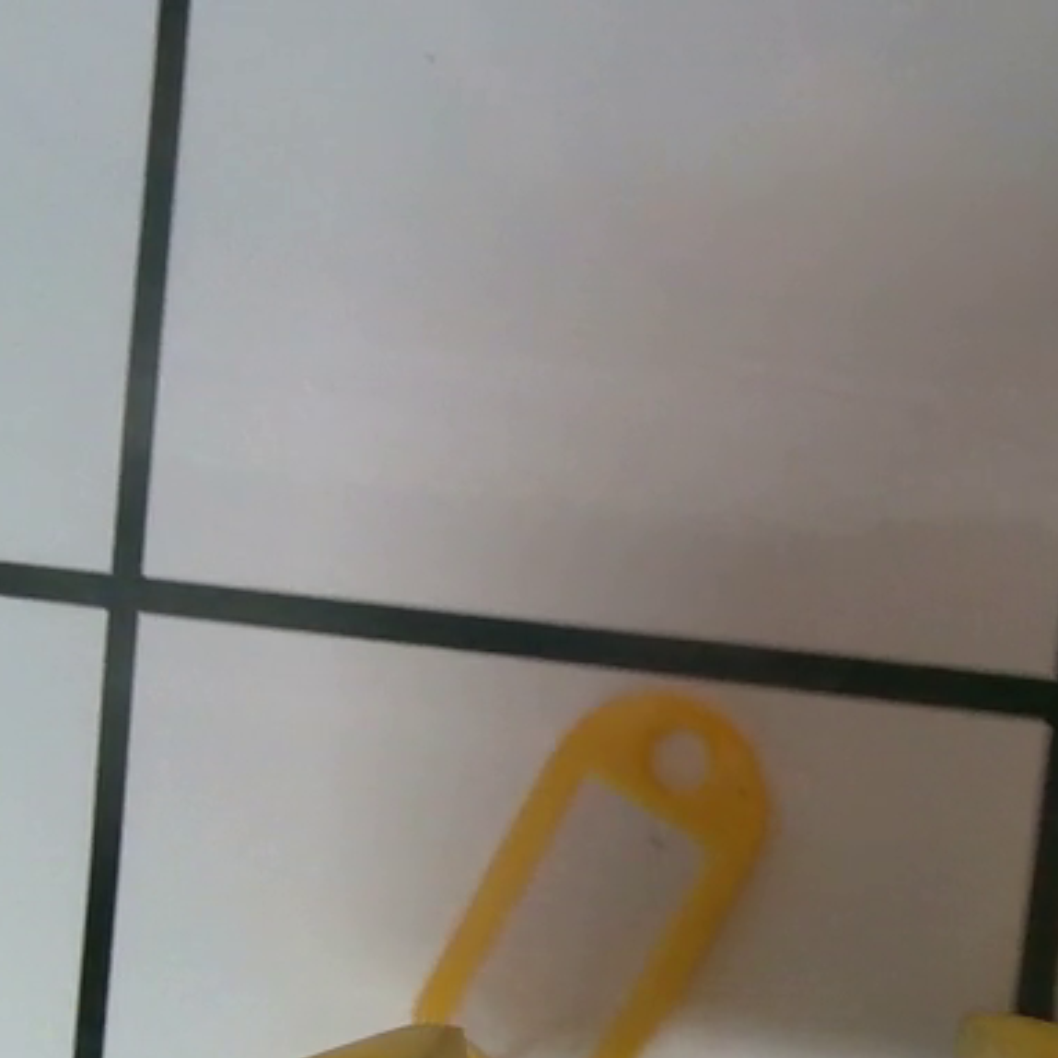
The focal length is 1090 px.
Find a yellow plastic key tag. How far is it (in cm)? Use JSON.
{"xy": [531, 959], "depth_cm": 11.1}
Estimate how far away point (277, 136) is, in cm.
11.4
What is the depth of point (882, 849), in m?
0.104
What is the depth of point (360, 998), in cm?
11.5
